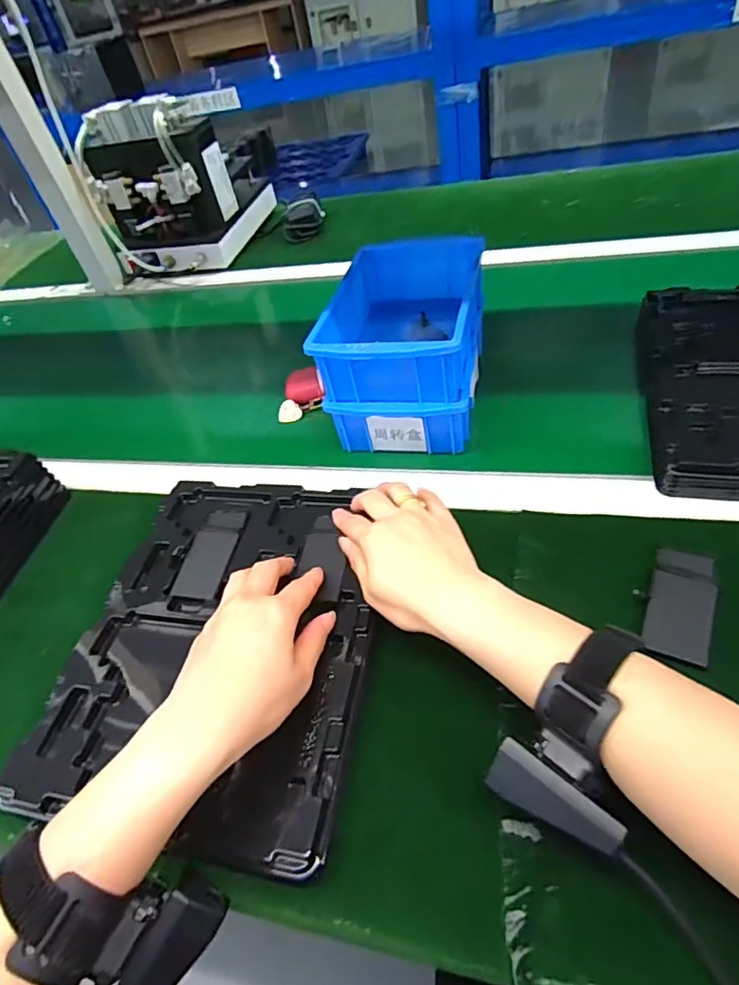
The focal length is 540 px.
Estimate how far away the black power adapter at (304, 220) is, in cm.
97.7
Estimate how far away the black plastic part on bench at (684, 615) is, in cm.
37.1
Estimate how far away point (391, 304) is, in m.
0.498
